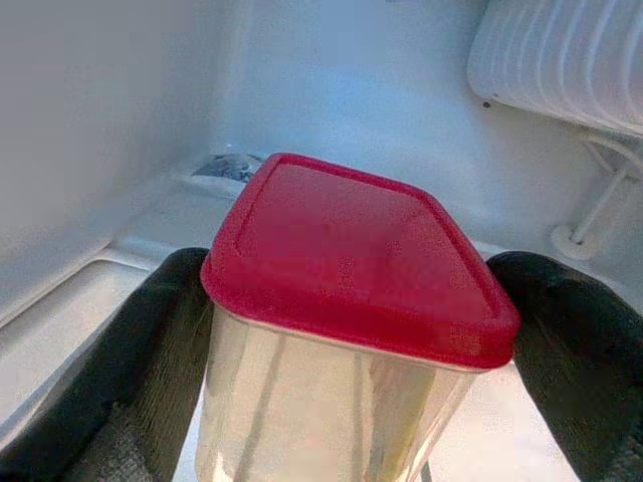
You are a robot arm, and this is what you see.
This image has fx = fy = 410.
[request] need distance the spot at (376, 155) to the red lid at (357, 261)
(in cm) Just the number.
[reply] 21.3
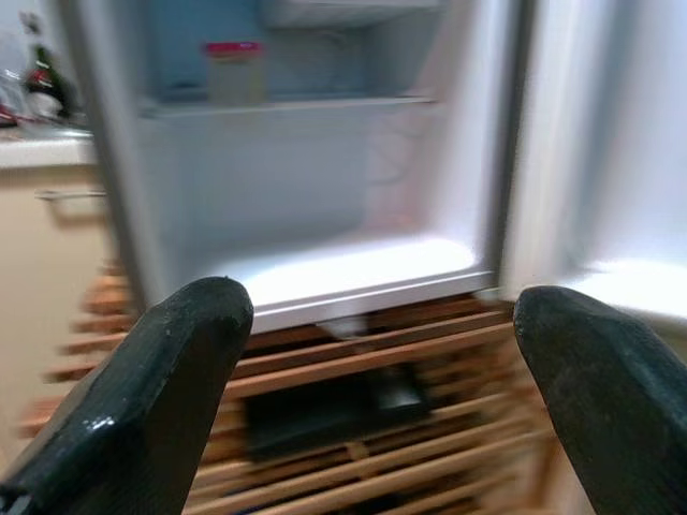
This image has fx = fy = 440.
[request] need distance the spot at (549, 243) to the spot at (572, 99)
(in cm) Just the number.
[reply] 13.4
